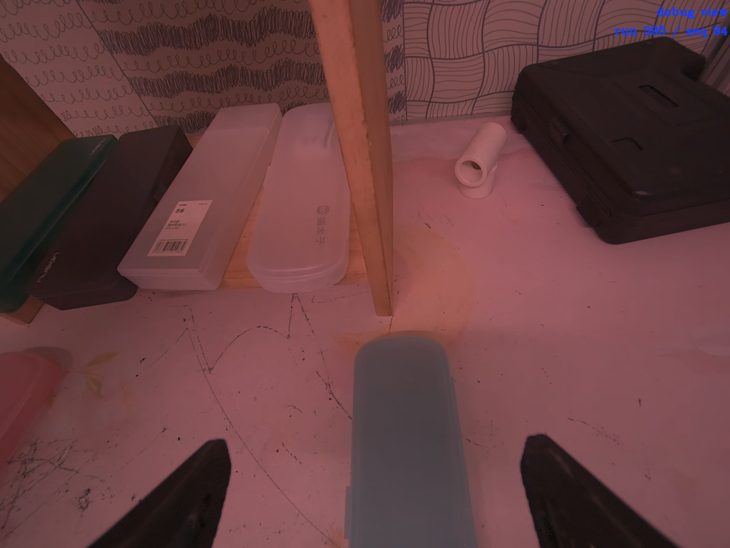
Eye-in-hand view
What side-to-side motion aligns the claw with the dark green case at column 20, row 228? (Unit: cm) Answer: left: 31.0
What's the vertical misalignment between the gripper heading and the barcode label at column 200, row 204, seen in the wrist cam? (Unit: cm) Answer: up: 2.0
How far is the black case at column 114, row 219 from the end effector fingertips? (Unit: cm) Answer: 29.4
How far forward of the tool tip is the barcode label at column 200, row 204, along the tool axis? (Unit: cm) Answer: 19.6
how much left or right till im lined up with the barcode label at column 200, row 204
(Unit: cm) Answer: left: 14.7
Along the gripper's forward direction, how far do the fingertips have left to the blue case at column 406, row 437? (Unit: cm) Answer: 8.3
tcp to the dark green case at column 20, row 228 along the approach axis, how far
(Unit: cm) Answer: 19.7
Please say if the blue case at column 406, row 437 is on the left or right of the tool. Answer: right
